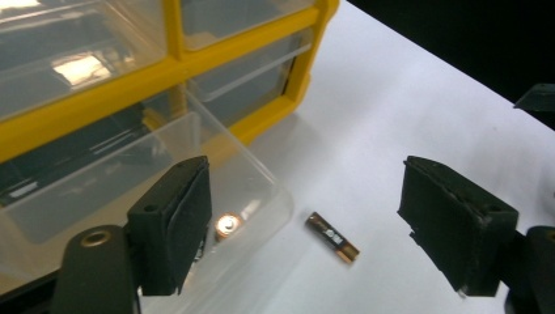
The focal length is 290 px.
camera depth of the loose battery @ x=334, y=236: 23.1 centimeters
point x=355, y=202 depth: 27.0 centimeters
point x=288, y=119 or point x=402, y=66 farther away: point x=402, y=66
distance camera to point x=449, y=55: 66.7 centimeters
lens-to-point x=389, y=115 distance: 34.7 centimeters
